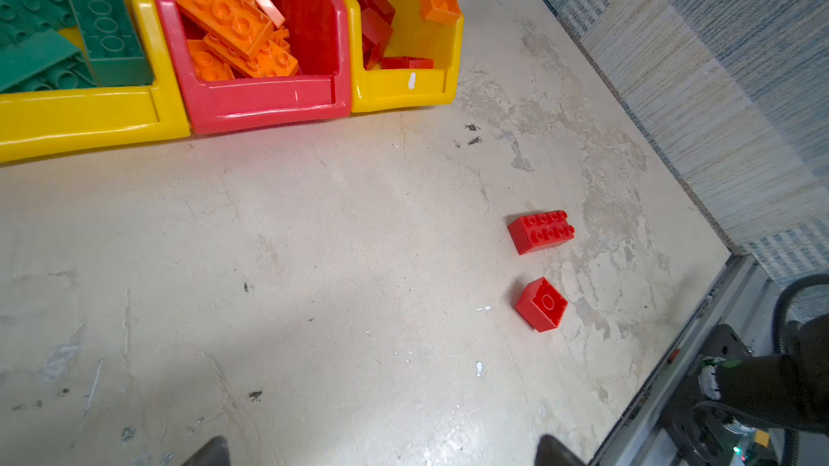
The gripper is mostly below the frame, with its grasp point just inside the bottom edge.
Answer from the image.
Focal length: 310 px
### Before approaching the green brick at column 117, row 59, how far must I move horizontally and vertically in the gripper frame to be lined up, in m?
Shift 0.171 meters left and 0.111 meters up.

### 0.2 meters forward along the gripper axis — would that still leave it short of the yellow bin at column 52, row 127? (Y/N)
N

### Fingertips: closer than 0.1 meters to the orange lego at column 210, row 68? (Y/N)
N

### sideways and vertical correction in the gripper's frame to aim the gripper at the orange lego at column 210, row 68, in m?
Go 0.128 meters left and 0.109 meters up.

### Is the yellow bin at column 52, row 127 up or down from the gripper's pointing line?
It's up in the gripper's frame.

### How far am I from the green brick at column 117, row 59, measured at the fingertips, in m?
Close to 0.274 meters.

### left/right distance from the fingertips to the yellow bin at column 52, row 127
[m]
Just about 0.178 meters left.

